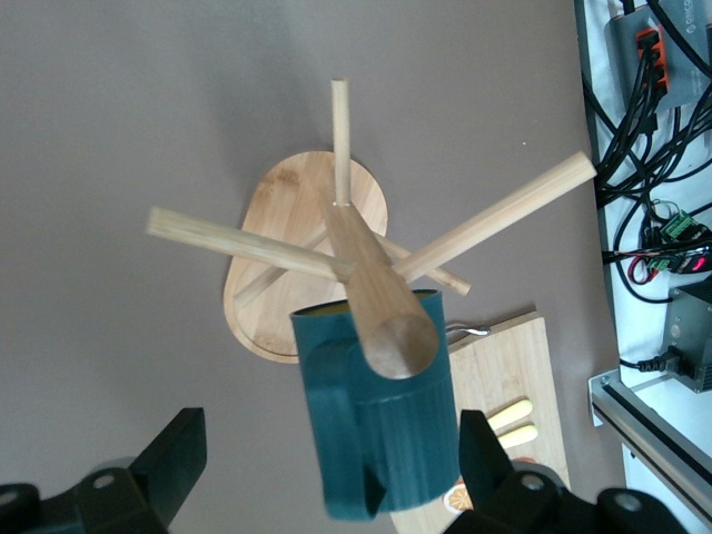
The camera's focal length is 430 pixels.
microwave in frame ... No
